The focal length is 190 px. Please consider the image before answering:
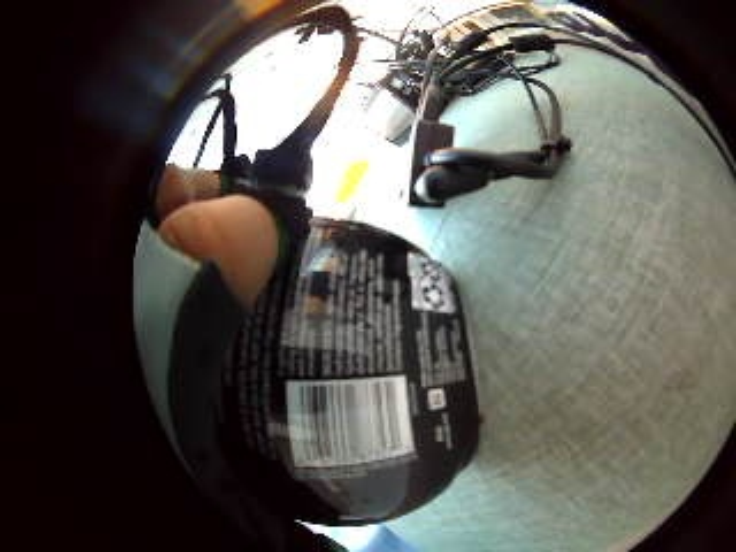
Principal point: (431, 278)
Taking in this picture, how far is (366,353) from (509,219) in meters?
0.064

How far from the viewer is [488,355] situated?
0.059 meters

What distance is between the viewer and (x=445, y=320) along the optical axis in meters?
0.066

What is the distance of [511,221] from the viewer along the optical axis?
0.062m

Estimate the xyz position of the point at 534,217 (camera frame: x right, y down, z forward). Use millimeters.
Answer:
(33, -20, 53)

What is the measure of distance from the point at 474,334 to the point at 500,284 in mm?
21

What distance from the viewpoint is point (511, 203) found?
6.3 centimetres

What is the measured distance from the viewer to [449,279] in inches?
3.12

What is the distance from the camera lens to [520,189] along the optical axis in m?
0.059

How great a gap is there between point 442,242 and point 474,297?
0.138 ft

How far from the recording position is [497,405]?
4.8 centimetres

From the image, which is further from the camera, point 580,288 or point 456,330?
point 456,330

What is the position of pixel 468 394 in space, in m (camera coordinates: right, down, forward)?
(0.012, 0.038, 0.054)

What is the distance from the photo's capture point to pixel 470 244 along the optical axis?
0.267ft

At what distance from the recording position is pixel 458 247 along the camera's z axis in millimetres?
89

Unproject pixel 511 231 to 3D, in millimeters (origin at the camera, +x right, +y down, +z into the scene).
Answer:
(28, -16, 61)

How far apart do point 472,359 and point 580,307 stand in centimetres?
4.2

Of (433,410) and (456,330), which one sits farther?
(456,330)

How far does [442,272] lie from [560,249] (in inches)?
1.87

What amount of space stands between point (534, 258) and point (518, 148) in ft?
0.172
